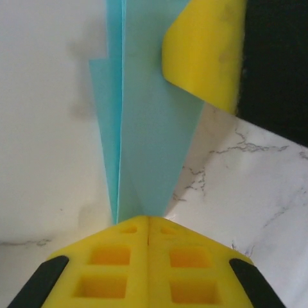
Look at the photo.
Robot, how far up or down in your own frame do you need to shift to line up with the folded teal paper at <150, 128>?

Up: 1.4 inches.

How far ahead of your fingertips is the folded teal paper at <150, 128>, counting only the way the gripper faces?

0.5 inches.

